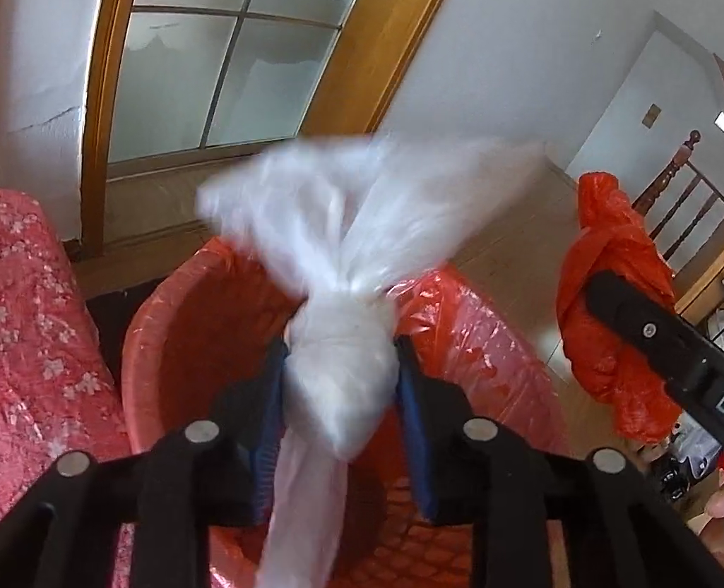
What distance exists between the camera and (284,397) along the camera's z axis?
10.2 centimetres

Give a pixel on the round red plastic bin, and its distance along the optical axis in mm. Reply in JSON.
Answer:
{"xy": [174, 349], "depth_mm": 214}

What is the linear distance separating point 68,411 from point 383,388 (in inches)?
6.13

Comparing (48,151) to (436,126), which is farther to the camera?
(436,126)

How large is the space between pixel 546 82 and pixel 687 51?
9.229 ft

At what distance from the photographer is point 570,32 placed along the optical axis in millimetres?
2076

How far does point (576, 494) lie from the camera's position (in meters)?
0.067

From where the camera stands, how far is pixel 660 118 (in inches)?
148.49

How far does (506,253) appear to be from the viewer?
2016 millimetres

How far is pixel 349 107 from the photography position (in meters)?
1.463

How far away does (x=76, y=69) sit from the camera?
0.597 meters

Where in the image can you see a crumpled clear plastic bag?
(344, 370)

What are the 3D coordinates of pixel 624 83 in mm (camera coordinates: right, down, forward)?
(3082, -2304, 3901)

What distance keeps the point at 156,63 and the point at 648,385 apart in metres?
1.295

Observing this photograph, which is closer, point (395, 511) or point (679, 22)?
point (395, 511)

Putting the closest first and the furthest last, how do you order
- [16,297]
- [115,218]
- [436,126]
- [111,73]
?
1. [16,297]
2. [111,73]
3. [115,218]
4. [436,126]

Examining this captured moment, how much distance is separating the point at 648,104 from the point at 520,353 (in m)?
5.173

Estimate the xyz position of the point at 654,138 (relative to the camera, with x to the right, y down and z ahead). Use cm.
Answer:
(338.0, -164.9, 390.7)

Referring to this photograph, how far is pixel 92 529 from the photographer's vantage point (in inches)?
2.09
